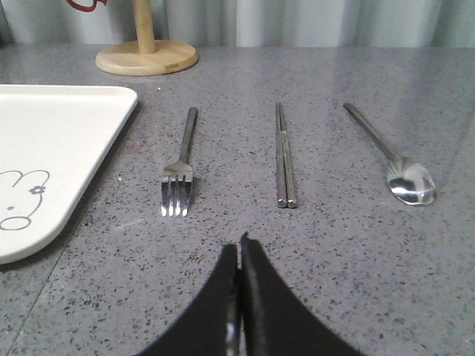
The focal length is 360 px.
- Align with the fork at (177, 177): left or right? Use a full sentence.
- To grasp the fork at (177, 177), the jaws have to slide left.
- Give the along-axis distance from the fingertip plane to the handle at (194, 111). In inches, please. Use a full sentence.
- Along the tool axis, the handle at (194, 111) sits beyond the tool tip by 11.9in.
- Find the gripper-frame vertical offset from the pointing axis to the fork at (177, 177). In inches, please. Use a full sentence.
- The gripper's vertical error to the fork at (177, 177), expressed in its own frame, is 1.3in down.
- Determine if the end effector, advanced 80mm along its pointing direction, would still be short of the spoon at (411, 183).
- Yes.
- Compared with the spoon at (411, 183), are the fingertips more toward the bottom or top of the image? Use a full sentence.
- The fingertips are closer to the bottom edge than the spoon at (411, 183).
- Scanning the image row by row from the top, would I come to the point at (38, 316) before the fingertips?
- No.
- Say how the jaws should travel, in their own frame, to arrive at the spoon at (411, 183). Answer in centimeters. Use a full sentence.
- Measured from the fingertips in the gripper frame, the spoon at (411, 183) lies 13.3cm to the right, 4.0cm down and 16.8cm forward.
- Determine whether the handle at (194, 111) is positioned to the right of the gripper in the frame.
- No.
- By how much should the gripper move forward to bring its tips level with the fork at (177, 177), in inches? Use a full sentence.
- Along the gripper's pointing direction, the fork at (177, 177) lies ahead of the fingertips by 6.4in.
